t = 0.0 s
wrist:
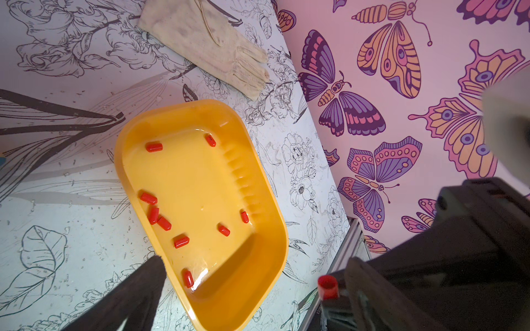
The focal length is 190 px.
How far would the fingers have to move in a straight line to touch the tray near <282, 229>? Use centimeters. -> ~20.5 cm.
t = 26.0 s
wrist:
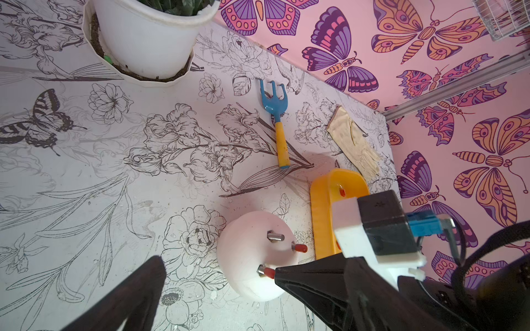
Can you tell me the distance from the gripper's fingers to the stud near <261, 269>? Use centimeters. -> ~15.3 cm.
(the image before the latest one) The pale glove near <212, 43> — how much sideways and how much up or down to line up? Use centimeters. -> 8.1 cm to the left, 11.7 cm up.
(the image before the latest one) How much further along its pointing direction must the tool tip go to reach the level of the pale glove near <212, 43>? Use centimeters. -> ~33.7 cm.
